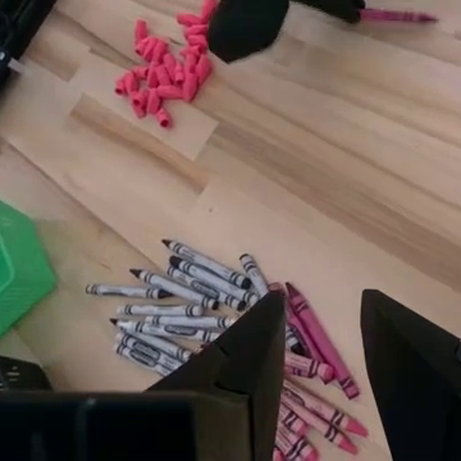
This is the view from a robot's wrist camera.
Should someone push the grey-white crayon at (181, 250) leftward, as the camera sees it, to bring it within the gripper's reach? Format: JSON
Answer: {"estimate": "no"}
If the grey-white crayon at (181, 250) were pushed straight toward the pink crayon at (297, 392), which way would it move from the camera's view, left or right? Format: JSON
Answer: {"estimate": "right"}
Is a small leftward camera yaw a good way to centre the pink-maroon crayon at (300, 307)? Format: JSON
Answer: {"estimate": "no"}
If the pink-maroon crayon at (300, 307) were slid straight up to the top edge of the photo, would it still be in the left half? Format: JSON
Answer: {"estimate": "no"}
